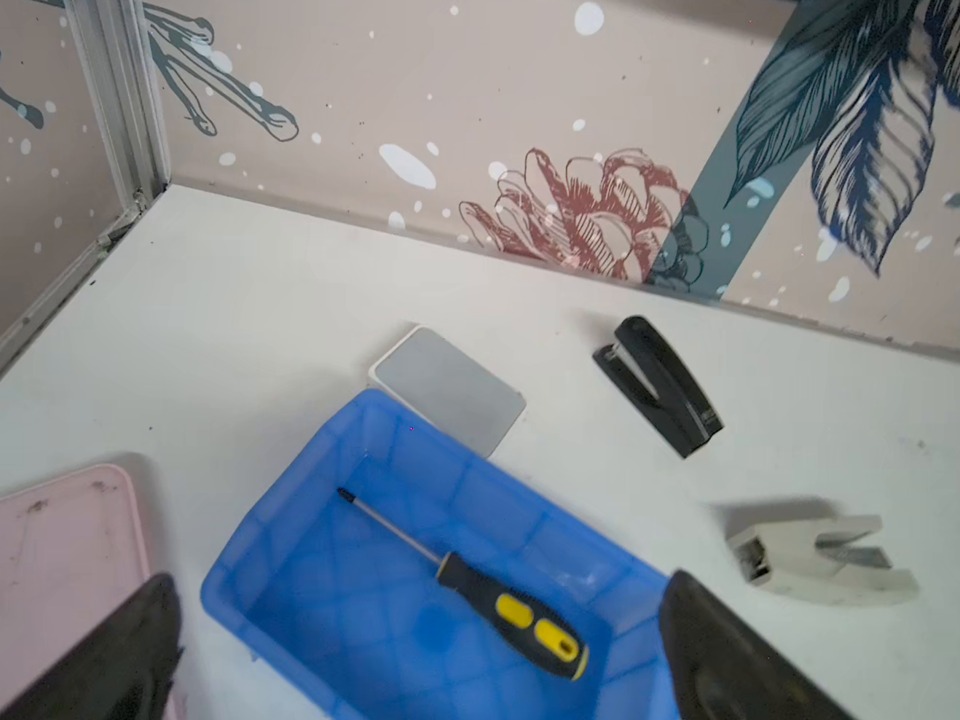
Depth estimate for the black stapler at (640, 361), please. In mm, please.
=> Around 383 millimeters.
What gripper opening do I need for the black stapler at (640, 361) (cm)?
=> About 4.8 centimeters across.
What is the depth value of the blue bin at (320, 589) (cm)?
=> Looks like 26.8 centimeters.
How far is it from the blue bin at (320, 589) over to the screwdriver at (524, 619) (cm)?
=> It comes to 10.9 centimeters.
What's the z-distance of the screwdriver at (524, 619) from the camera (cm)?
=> Approximately 24.7 centimeters.
